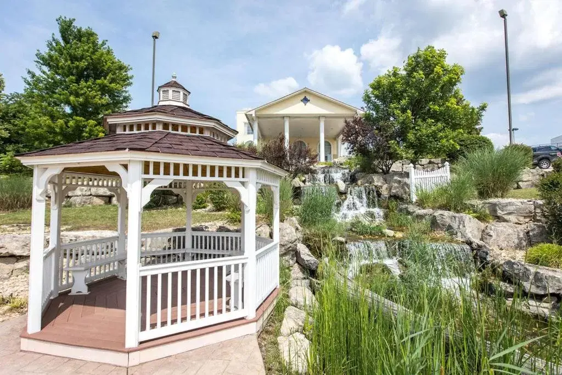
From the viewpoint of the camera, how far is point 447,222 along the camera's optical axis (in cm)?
905

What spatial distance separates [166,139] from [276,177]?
2.34 metres

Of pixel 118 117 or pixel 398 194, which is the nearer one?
pixel 118 117

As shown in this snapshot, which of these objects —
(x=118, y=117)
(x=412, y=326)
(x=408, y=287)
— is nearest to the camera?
(x=412, y=326)

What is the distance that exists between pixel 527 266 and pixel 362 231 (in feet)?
13.9

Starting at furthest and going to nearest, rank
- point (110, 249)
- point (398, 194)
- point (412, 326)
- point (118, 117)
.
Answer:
point (398, 194) → point (110, 249) → point (118, 117) → point (412, 326)

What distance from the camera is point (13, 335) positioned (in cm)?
398

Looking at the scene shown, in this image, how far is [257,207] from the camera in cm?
934

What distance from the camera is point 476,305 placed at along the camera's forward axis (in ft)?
7.77

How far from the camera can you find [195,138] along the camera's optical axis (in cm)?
466

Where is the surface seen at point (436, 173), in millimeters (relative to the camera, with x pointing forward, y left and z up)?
(11711, -6660, 587)

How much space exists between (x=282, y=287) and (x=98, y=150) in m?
4.19

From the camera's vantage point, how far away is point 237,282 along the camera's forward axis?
4531mm

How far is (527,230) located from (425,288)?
8237 mm

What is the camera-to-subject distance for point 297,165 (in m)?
13.9

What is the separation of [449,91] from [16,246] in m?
17.7

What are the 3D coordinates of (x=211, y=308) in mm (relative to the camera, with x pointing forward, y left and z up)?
(4453, 1130, -1974)

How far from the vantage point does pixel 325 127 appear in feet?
78.4

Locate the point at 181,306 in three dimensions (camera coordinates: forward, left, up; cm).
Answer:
(452, 164, -196)

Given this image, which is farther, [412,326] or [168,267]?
[168,267]

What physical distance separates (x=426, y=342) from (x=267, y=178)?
3489mm

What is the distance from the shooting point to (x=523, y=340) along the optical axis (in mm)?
2104

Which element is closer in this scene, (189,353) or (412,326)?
(412,326)
